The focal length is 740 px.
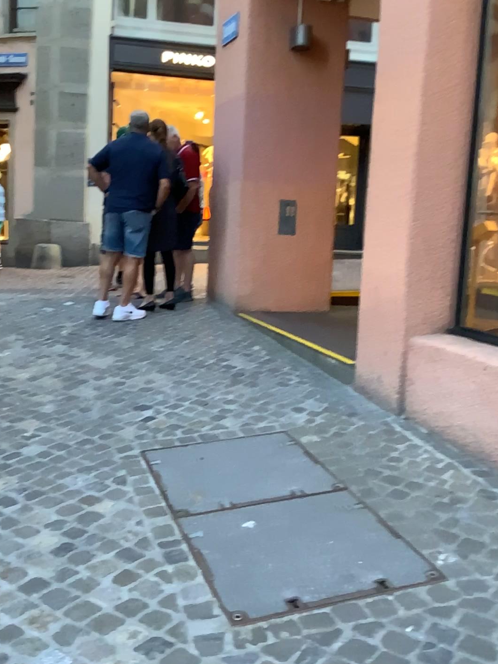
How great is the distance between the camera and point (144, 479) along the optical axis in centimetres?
308

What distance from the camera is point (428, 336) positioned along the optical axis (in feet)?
12.3

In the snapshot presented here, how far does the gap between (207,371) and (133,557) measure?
7.01 feet

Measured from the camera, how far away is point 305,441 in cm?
347

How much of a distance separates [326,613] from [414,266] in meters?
2.13

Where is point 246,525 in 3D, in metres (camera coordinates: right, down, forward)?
(-0.01, 0.69, 2.69)

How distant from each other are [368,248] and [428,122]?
74 cm

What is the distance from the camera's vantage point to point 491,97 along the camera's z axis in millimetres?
3675

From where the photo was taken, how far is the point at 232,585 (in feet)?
7.56

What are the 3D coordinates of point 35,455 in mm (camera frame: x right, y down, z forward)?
(-949, 548, 3355)

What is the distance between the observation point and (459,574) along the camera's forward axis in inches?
92.1

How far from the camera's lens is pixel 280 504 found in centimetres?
286

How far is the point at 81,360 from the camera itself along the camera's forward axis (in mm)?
4832

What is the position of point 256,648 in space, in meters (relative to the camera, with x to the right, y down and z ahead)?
(0.02, 0.84, 2.00)

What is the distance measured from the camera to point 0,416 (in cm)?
385

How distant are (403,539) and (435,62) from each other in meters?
2.37
